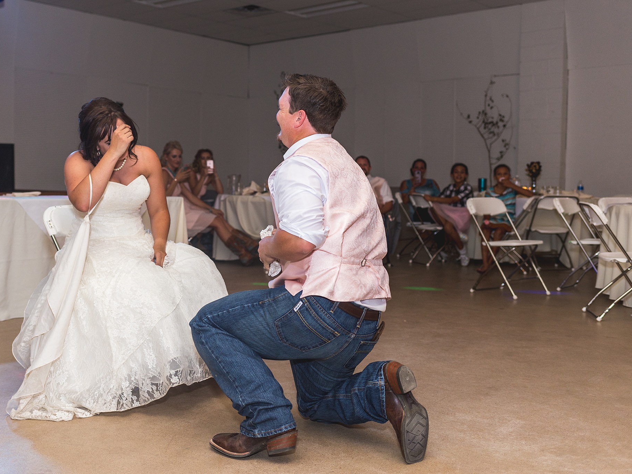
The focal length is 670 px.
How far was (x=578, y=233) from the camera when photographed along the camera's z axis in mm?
7387

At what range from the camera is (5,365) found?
11.2ft

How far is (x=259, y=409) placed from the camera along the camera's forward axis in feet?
7.18

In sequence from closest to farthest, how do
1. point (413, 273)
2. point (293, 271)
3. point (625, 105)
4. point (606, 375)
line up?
point (293, 271), point (606, 375), point (413, 273), point (625, 105)

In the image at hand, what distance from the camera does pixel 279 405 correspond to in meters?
2.20

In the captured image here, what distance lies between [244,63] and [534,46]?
536 cm

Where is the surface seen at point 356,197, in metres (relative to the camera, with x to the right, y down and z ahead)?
(0.13, -0.13, 2.13)

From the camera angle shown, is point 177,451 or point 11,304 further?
point 11,304

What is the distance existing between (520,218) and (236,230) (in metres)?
3.06

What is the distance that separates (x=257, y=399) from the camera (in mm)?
2181

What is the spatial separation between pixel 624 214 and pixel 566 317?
1.04m

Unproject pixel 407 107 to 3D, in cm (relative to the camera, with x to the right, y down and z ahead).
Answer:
(145, -206, 1062)

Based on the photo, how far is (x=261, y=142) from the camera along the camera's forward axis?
40.6ft

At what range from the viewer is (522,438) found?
249 centimetres

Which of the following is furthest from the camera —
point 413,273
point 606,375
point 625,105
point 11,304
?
point 625,105

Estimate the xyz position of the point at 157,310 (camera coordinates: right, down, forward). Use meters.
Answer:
(-0.64, 0.30, 2.70)

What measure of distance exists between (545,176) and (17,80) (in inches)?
290

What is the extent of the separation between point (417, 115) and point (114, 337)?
8.58m

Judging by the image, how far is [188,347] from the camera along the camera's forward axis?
2.73 m

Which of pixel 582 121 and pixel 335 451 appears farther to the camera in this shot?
pixel 582 121

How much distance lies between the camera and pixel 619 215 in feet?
17.3

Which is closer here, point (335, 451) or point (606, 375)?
point (335, 451)

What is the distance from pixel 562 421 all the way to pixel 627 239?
291cm
